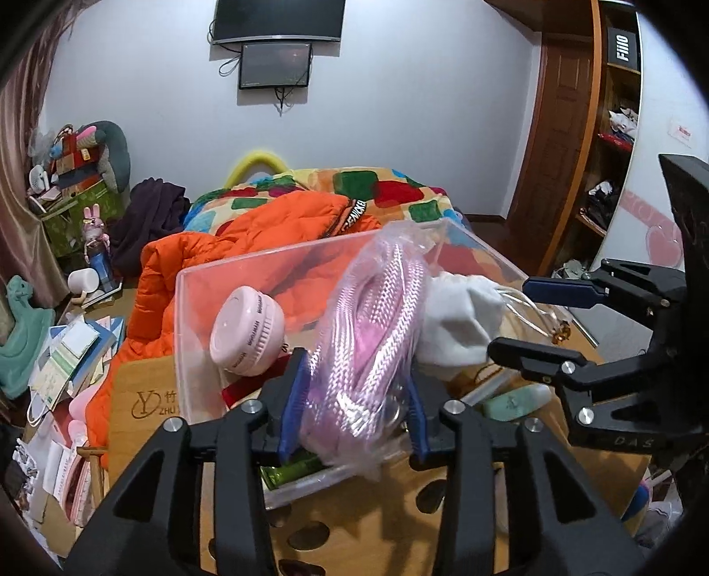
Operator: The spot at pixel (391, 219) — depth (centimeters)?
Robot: about 76.6 cm
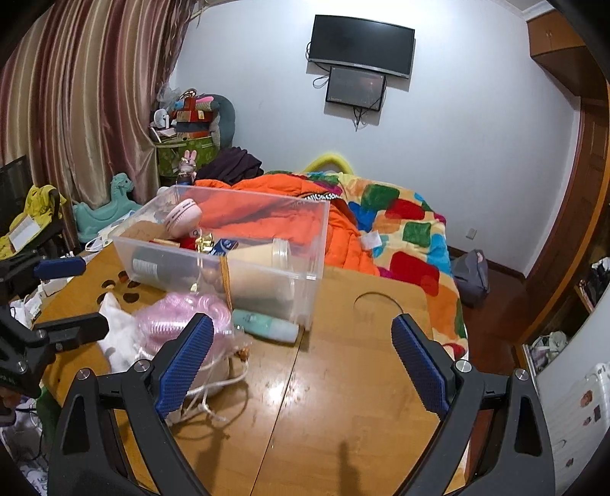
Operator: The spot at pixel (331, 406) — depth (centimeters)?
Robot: about 17.9 cm
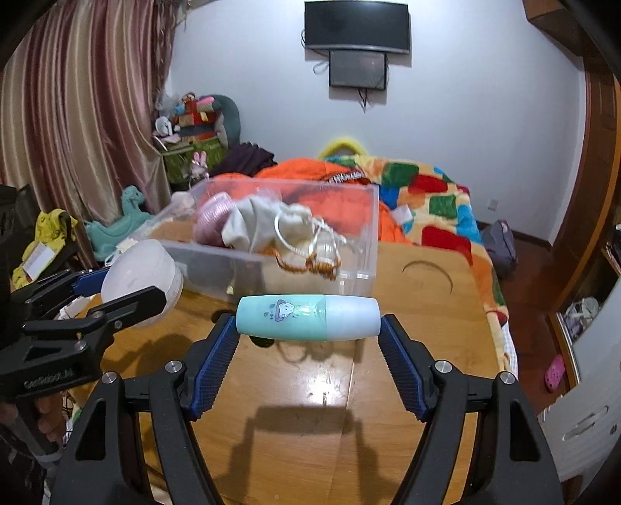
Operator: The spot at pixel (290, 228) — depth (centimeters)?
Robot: about 20.4 cm
